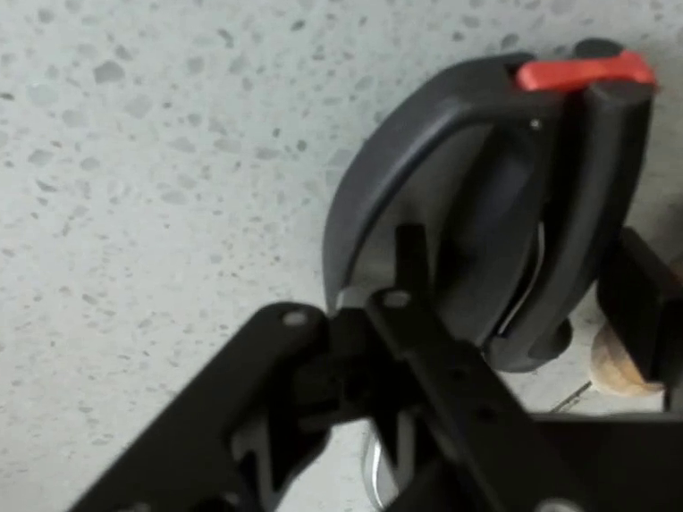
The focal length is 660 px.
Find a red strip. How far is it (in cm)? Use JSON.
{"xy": [544, 75], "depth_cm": 12.8}
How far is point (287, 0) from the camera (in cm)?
12.3
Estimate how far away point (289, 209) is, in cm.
16.0
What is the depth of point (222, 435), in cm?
8.9
